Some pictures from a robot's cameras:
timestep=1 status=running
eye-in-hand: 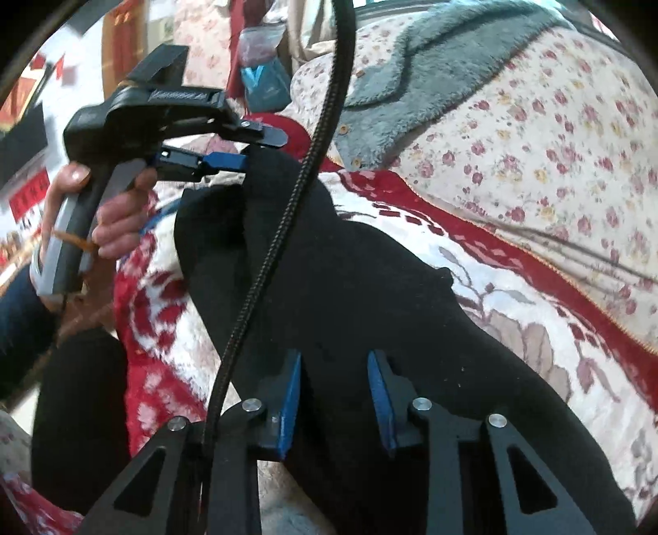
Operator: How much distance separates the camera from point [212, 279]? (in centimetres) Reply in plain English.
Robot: It's about 18.4cm away.
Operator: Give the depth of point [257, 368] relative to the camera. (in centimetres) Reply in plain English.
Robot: Point [257, 368] sits about 13.0cm away.
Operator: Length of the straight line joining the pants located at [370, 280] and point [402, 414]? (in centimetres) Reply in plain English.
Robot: roughly 9.2cm
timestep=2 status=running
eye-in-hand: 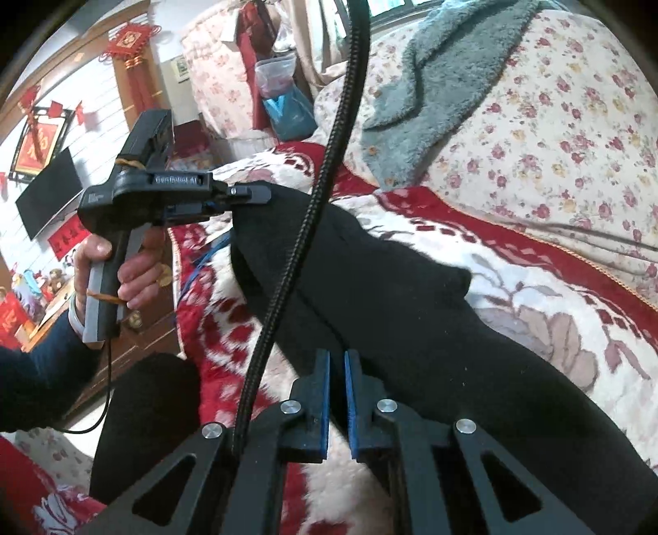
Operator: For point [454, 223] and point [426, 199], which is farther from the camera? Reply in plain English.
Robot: Point [426, 199] sits farther back.
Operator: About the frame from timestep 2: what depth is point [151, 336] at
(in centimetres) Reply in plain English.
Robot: Point [151, 336] sits about 79.0cm away.
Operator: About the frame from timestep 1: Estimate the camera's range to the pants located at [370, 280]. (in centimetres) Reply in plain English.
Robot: It's about 15.4cm away.
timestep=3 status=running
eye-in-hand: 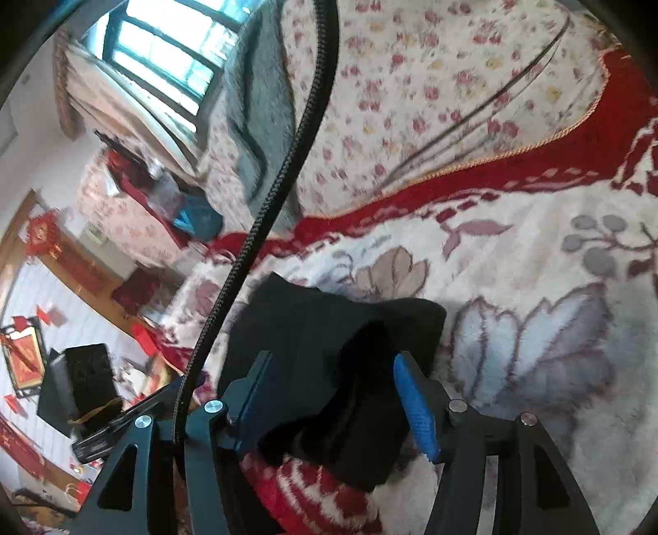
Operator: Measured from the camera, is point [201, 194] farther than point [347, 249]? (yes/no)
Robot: Yes.
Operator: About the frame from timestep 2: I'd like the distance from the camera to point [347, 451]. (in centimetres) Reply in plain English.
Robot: About 13.2cm from the camera.
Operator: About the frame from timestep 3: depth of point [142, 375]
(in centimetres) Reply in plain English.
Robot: 166.0cm, roughly.
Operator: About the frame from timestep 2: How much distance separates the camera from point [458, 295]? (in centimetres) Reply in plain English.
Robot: 17.6cm from the camera.
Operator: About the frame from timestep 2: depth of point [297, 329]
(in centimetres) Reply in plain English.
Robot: 15.4cm, roughly.
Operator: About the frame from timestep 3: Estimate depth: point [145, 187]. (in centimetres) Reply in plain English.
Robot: The depth is 109.1cm.
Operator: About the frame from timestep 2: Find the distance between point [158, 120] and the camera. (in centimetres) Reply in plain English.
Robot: Depth: 14.8cm.
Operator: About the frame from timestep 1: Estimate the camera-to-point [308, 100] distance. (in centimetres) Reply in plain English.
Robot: 65.7cm from the camera.
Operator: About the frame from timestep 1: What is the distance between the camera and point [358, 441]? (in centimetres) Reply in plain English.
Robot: I'd estimate 9.6cm.
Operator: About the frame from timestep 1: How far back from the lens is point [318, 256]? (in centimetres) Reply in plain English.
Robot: It's 15.9cm away.
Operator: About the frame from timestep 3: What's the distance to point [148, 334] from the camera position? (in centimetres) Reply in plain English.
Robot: Estimated at 148.5cm.
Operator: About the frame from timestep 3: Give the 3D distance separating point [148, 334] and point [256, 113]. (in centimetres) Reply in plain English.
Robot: 168.1cm or so.
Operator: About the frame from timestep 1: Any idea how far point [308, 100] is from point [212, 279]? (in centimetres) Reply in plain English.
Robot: roughly 78.1cm
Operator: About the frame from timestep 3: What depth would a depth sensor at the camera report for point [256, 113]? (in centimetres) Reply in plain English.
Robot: It's about 52.8cm away.
